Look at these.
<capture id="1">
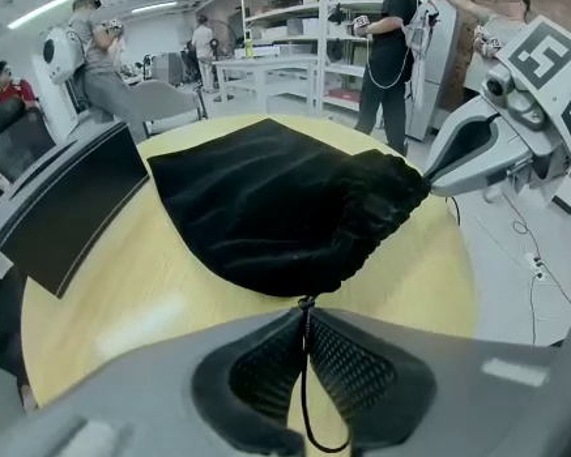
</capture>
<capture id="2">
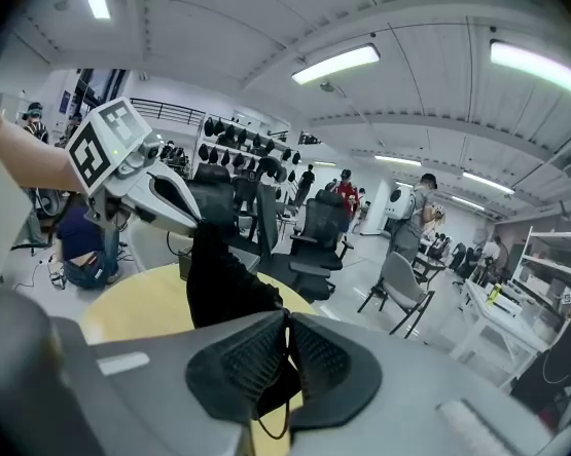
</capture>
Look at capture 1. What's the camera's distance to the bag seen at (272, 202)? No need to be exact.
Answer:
0.20 m.
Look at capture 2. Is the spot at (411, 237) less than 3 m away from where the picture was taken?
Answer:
Yes.
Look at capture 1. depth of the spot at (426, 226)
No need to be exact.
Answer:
0.18 m.
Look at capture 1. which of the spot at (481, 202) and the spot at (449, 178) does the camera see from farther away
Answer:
The spot at (481, 202).
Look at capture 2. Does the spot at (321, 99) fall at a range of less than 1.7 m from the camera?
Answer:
No.
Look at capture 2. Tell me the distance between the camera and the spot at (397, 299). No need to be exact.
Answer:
1.05 m.
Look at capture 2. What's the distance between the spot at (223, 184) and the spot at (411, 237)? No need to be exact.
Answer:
2.13 m.
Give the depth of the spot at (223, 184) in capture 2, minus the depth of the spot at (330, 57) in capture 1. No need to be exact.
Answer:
-0.46 m.
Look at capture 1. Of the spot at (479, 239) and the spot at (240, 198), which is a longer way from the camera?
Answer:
The spot at (479, 239).
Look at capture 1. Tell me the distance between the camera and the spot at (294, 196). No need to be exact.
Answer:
0.20 m.
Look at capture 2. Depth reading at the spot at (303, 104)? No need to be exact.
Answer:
2.86 m.
